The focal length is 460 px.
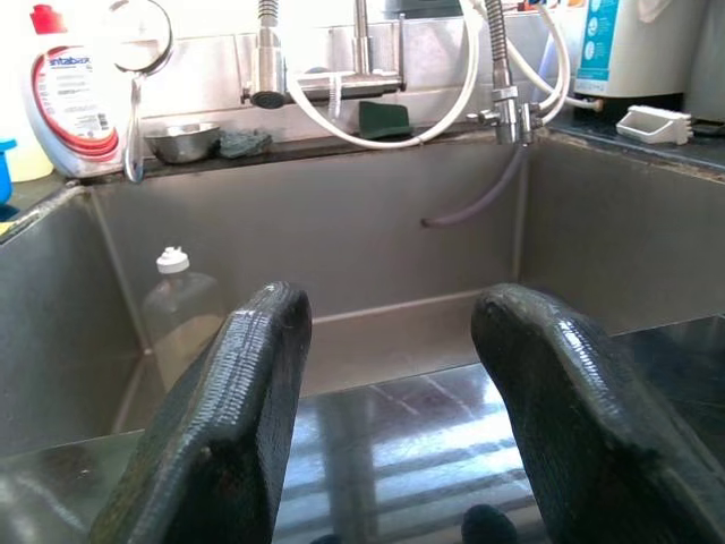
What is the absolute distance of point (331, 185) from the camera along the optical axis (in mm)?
534

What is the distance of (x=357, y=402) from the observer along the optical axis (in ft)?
0.403

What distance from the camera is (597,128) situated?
48.9 centimetres

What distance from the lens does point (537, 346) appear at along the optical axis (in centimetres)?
7.4

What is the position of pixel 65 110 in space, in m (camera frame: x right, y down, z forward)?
(-0.292, -0.153, 0.447)

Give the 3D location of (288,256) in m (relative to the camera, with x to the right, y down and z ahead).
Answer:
(-0.092, -0.013, 0.559)

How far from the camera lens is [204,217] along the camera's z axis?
51.8 centimetres

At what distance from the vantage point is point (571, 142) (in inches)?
19.10

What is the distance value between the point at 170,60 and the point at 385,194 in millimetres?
276

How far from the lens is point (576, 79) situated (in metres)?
0.564

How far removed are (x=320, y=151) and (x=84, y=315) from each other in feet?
0.956

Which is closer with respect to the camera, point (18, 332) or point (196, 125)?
point (18, 332)

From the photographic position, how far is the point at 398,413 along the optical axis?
117mm

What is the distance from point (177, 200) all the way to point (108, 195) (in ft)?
0.225

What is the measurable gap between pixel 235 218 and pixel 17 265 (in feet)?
0.736

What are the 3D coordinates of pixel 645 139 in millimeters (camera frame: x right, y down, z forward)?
(259, -116, 417)

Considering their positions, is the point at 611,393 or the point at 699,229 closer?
the point at 611,393

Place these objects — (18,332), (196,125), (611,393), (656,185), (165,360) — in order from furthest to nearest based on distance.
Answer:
(196,125), (165,360), (656,185), (18,332), (611,393)

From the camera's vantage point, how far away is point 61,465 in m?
0.114

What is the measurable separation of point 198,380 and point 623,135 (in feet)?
1.643

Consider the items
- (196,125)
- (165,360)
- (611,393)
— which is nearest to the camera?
(611,393)

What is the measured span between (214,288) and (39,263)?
154 mm
